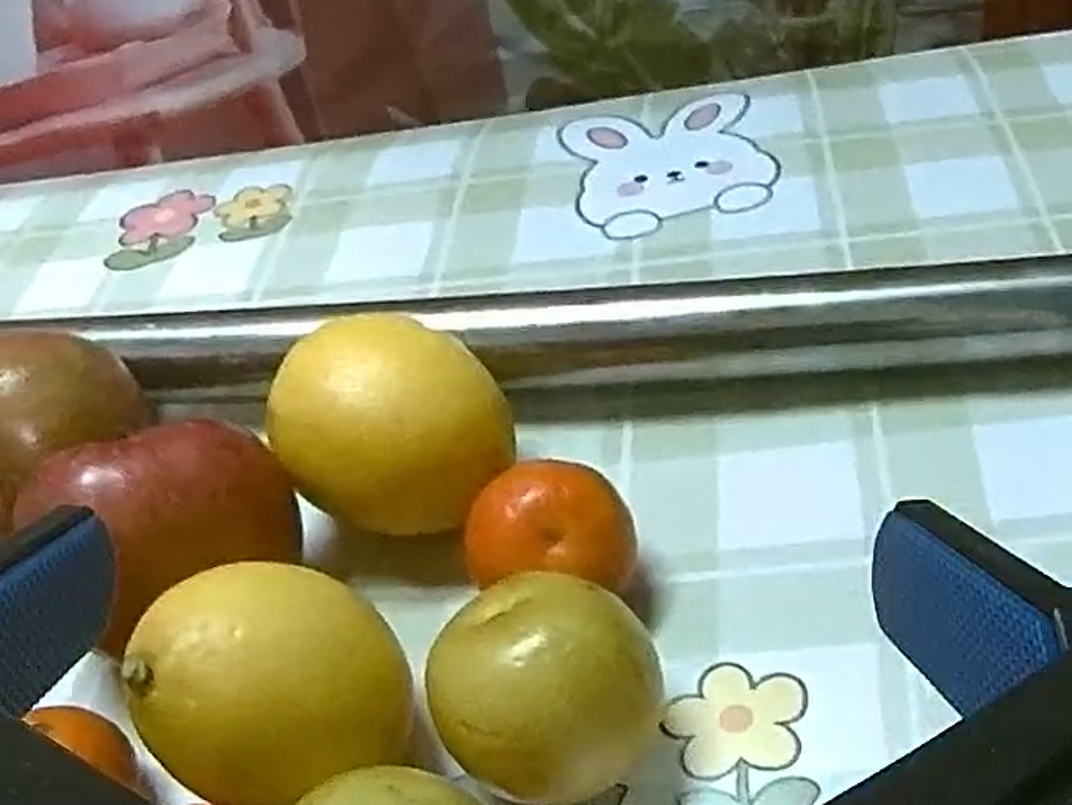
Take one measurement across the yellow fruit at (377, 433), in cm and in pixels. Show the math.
Real span ≈ 5.3 cm
Edge pixels: (319, 507), (454, 338)
Apparent span = √((454 − 319)² + (507 − 338)²) = 216 px
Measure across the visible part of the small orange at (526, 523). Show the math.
Real span ≈ 3.8 cm
Edge pixels: (465, 522), (634, 526)
Apparent span = √((634 − 465)² + (526 − 522)²) = 169 px
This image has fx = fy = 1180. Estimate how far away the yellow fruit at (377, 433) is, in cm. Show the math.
Depth = focal length × real span ÷ apparent span = 1180 × 5.3 ÷ 216 = 29.0 cm
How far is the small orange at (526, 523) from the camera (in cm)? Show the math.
Depth = focal length × real span ÷ apparent span = 1180 × 3.8 ÷ 169 = 26.5 cm
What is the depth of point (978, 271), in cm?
28.7
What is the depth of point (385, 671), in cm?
22.3
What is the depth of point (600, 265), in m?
0.375
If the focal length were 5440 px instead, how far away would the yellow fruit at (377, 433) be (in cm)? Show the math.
Depth = focal length × real span ÷ apparent span = 5440 × 5.3 ÷ 216 = 133.5 cm
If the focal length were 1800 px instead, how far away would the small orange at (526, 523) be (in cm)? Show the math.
Depth = focal length × real span ÷ apparent span = 1800 × 3.8 ÷ 169 = 40.5 cm
